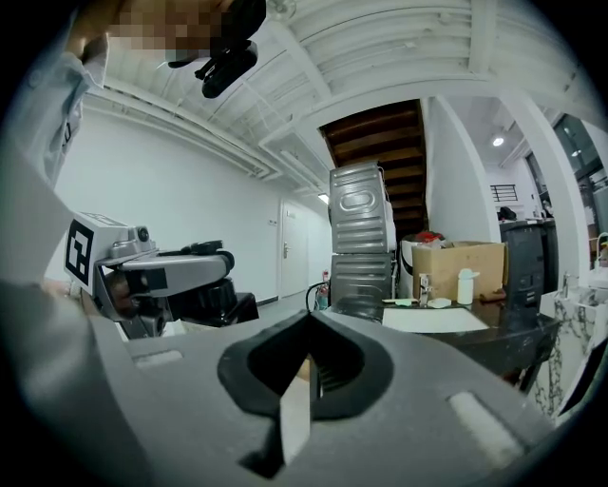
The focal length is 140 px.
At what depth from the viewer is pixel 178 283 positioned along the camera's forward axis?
10.9cm

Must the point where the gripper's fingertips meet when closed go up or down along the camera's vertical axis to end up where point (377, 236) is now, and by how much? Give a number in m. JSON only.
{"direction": "up", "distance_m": 0.068}

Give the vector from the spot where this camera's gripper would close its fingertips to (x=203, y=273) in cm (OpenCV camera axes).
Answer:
(-9.5, -1.8, 1.8)

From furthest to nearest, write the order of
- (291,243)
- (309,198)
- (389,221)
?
(309,198), (291,243), (389,221)

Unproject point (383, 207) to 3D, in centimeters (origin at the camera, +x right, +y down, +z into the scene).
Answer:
(66.3, -25.9, 112.4)

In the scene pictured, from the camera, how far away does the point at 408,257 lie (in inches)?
61.45

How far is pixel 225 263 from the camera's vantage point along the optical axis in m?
0.14

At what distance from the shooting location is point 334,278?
1.29 meters

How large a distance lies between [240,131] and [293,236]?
2.29m

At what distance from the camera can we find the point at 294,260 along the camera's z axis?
3262 mm

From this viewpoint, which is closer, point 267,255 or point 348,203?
point 348,203

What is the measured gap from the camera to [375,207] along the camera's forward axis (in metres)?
1.16

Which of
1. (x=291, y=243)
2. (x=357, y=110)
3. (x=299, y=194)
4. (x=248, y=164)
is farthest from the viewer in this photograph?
(x=299, y=194)

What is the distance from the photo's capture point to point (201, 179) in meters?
1.69

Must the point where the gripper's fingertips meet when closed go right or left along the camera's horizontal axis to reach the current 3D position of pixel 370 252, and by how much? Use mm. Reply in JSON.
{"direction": "right", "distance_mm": 549}

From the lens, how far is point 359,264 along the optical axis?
3.875 feet

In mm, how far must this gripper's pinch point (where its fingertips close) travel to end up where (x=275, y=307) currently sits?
2546

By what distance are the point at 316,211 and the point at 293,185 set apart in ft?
4.11

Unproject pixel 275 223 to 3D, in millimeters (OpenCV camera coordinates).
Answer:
(-606, -310, 2873)

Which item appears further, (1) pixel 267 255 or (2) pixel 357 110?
(1) pixel 267 255

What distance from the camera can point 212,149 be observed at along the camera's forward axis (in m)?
1.74

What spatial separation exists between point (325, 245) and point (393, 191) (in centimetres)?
272.4

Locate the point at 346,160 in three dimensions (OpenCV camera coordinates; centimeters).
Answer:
(64.5, -123.9, 207.2)

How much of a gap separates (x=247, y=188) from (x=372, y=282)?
2359mm

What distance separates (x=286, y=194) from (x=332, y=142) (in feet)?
5.35

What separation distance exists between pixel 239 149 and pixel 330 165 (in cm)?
151.0

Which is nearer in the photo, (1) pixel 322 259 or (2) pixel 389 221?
(2) pixel 389 221
